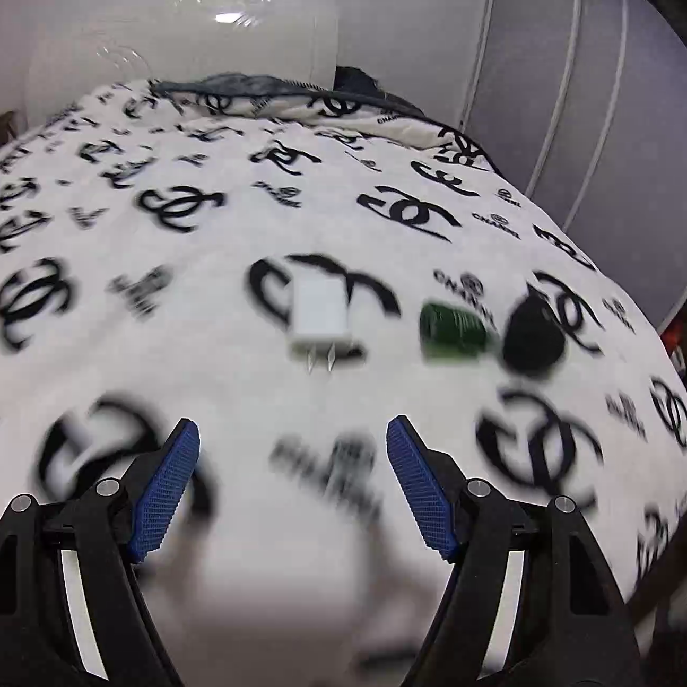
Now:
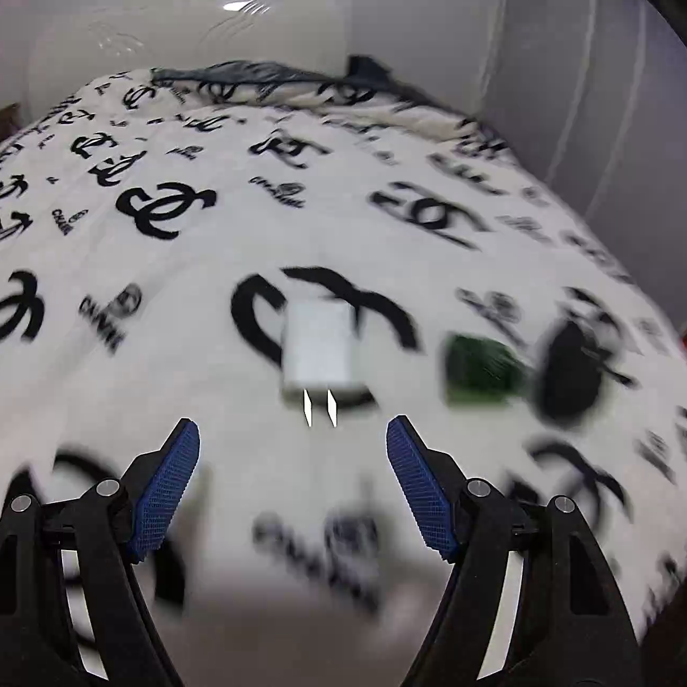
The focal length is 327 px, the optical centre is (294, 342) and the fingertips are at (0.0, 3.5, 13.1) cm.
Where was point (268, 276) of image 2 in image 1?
[275, 260]
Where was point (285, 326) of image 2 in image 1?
[291, 298]
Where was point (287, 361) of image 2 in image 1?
[293, 324]
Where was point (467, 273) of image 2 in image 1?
[442, 259]
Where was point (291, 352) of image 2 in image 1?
[297, 318]
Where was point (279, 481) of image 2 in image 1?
[291, 414]
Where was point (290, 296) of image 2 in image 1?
[294, 275]
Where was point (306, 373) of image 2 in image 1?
[309, 331]
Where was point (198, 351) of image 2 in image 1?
[218, 318]
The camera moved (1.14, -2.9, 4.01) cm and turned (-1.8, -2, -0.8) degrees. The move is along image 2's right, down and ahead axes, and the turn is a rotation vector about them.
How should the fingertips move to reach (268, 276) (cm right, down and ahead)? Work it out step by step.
Match in image 1: (275, 260)
Lens distortion: small
Without the rotation = (275, 260) rotated by (1.8, 2, 0.8) degrees = (288, 249)
Shift in y = 249 - 276 = -27 px
Pixels from centre = 249 - 342 = -93 px
Depth = (focal length * move down - pixels from centre * move ahead) / shift = (327 * (-2.9) - (-93) * 4.01) / (-27) = (-948.3 - (-372.93)) / (-27) = -575.37 / (-27) = 21.3 cm
Right of the camera = (x - centre x) * depth / focal length = (268 - 294) * 21.3 / 327 = -1.7 cm
Down from the camera = (y - centre y) * depth / focal length = (276 - 342) * 21.3 / 327 = -4.3 cm
Offset = (right, down, depth) - fingertips = (-1.7, -4.3, 21.3) - (0.0, 3.5, 13.1) = (-1.7, -7.8, 8.2) cm
Is that point where the fingertips would close? no
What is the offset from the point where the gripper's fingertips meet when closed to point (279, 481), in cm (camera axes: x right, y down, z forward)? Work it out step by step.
Match in image 1: (291, 414)
Lens distortion: too large to triangulate
Estimated depth: about 13.7 cm
Right of the camera: about -0.7 cm
Down from the camera: about 6.3 cm
Offset = (right, down, depth) - fingertips = (-0.7, 6.3, 13.7) - (0.0, 3.5, 13.1) = (-0.7, 2.8, 0.6) cm
Is that point where the fingertips would close? no
